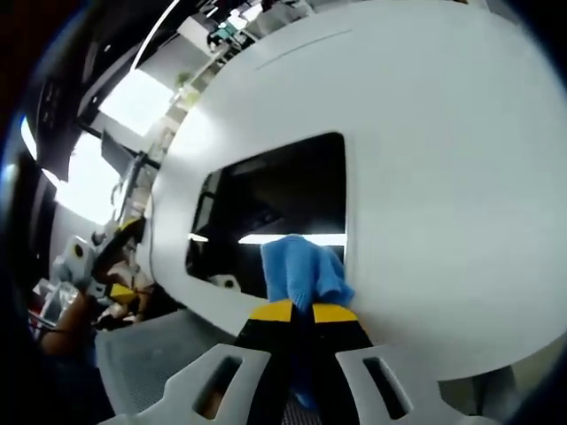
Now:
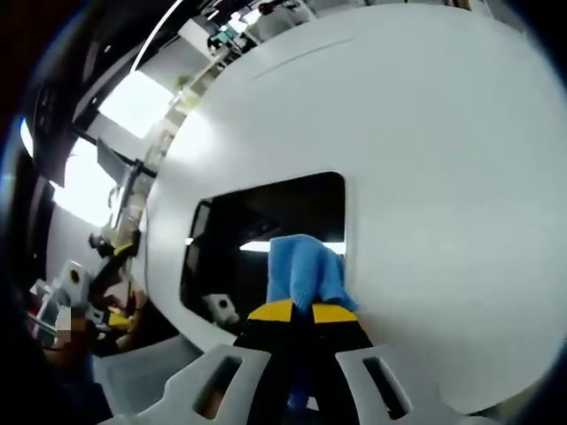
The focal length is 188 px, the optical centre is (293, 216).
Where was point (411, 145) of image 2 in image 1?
[399, 115]
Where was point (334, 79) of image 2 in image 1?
[330, 66]
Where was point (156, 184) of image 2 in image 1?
[160, 175]
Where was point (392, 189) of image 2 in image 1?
[382, 151]
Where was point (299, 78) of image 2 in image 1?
[298, 67]
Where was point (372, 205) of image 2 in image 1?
[365, 165]
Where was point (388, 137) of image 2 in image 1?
[378, 110]
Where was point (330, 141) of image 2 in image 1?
[327, 116]
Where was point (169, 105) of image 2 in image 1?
[170, 103]
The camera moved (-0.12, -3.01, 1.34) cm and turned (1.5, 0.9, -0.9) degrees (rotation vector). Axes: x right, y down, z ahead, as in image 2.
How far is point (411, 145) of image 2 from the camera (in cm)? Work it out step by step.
Same point in image 1: (399, 115)
Lens distortion: too large to triangulate
Estimated depth ≈ 13.0 cm
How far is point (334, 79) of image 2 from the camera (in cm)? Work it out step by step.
Same point in image 1: (330, 66)
Lens distortion: too large to triangulate
Estimated depth ≈ 21.6 cm
